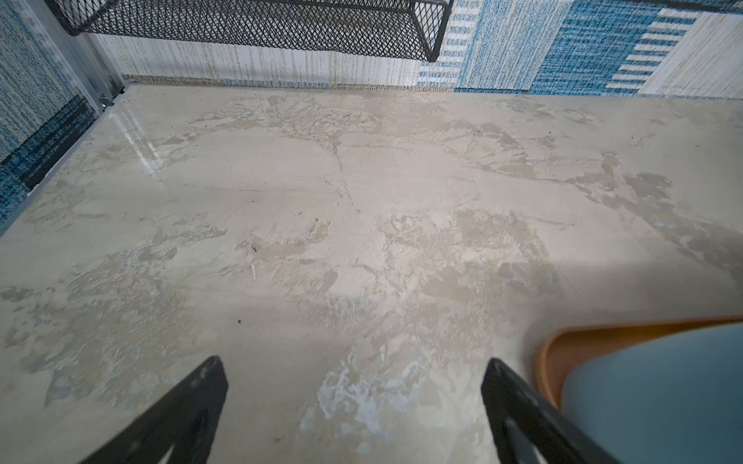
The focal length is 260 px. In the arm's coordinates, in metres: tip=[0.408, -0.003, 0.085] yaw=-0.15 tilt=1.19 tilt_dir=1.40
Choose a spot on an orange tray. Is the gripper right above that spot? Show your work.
Orange tray: pixel (574, 345)
Where the gripper would land: (347, 408)
Gap right in the picture ≈ 0.149 m
Gap up in the picture ≈ 0.033 m
Picture right, in the arm's axes = (cos(yaw), sin(yaw)) = (cos(-0.15), sin(-0.15)) = (0.989, -0.149)
Picture up, in the arm's axes = (-sin(yaw), cos(yaw)) = (0.149, 0.989)
Move = gap right · picture right + gap up · picture up = 0.149 · (0.989, -0.149) + 0.033 · (0.149, 0.989) = (0.152, 0.010) m
Goal = tip + move = (0.408, -0.003) + (0.152, 0.010) = (0.560, 0.007) m
Length of the move = √(0.152² + 0.010²) = 0.152 m
Lined up (within 0.02 m)? 0.152 ≥ 0.02, so no
